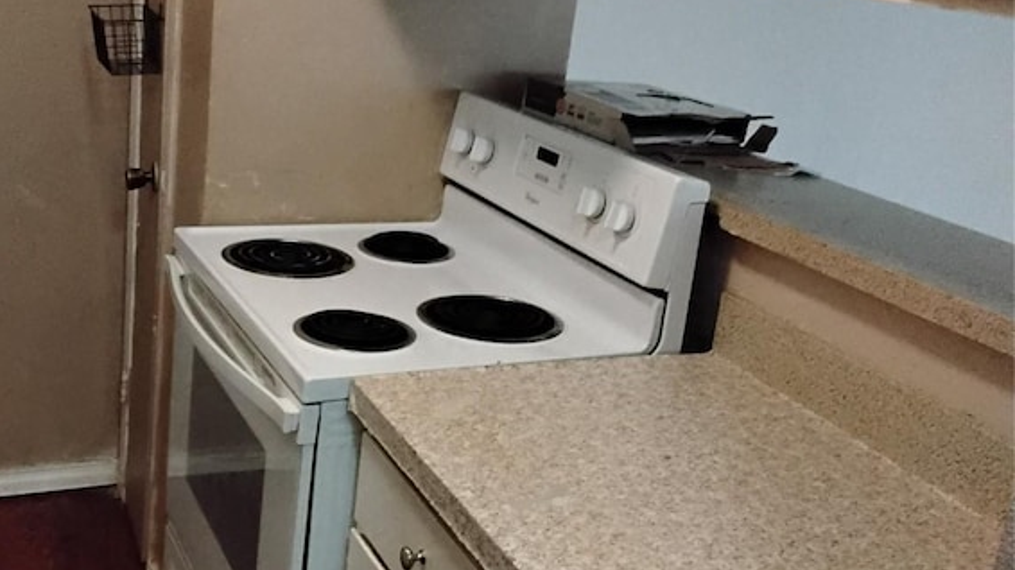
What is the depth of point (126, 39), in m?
2.654
